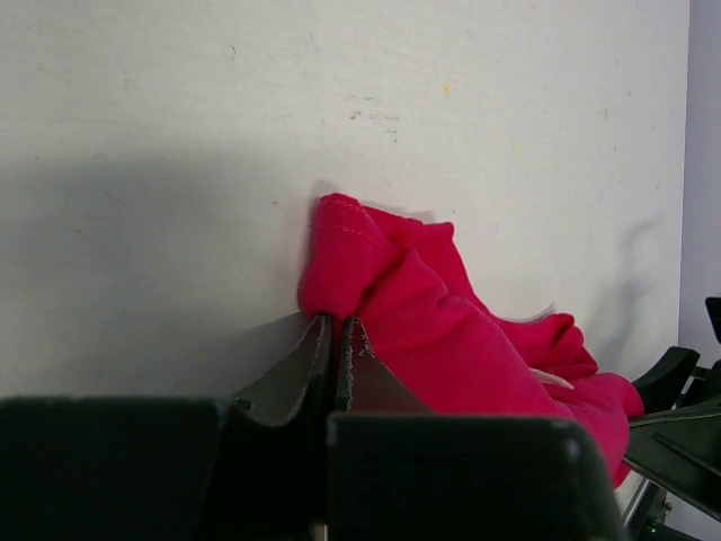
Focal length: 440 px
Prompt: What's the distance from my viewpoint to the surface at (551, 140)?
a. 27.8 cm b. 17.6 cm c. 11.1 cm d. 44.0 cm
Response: a

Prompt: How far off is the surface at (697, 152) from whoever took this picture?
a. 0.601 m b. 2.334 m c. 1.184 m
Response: a

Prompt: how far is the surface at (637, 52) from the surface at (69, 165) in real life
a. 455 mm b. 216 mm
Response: a

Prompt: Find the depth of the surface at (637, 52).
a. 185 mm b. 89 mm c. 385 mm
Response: c

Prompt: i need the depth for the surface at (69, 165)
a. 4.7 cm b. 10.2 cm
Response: b

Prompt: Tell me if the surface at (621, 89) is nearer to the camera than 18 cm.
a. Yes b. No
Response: b

